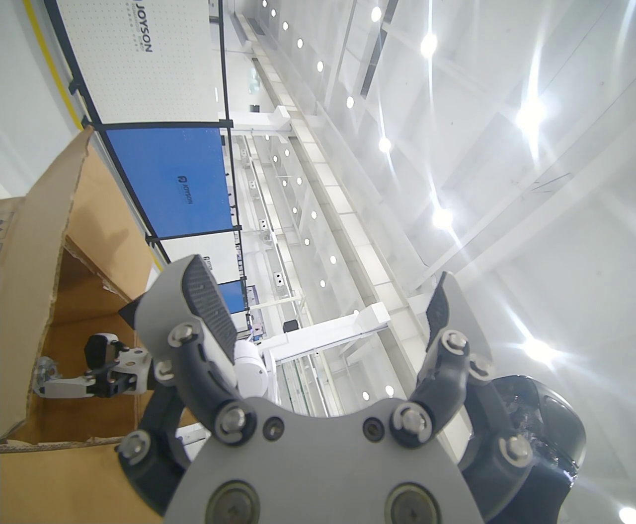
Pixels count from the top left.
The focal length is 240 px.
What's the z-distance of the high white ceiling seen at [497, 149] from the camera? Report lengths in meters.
3.67
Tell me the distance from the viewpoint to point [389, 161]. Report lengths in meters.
5.52
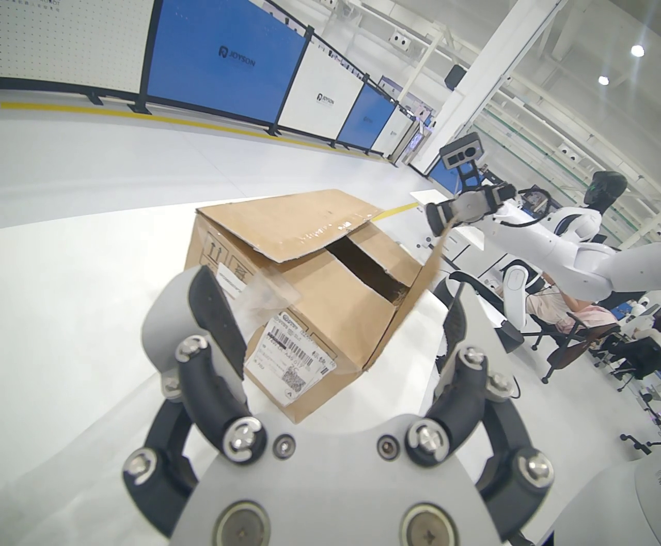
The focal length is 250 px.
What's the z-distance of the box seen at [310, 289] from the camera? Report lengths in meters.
0.26
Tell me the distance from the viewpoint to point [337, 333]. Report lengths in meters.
0.24
